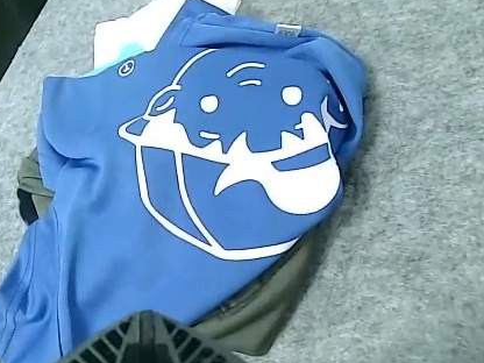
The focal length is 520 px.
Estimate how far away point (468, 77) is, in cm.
28.5
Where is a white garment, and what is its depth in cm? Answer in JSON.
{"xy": [142, 30], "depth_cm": 36.9}
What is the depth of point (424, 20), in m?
0.316
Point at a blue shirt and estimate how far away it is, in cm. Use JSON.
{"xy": [191, 158], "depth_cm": 26.6}
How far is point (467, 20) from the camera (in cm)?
30.3
